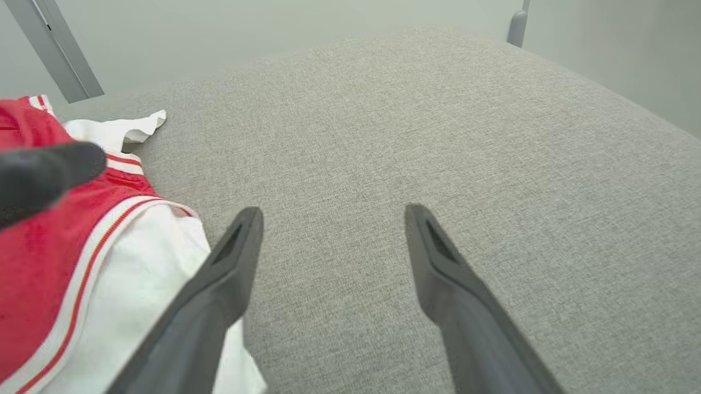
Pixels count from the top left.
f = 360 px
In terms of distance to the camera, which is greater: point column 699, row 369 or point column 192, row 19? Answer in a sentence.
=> That would be point column 192, row 19.
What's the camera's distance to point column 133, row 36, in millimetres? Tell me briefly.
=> Depth: 614 millimetres.
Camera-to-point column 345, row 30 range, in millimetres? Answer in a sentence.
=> Its depth is about 751 millimetres.
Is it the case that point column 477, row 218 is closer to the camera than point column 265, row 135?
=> yep
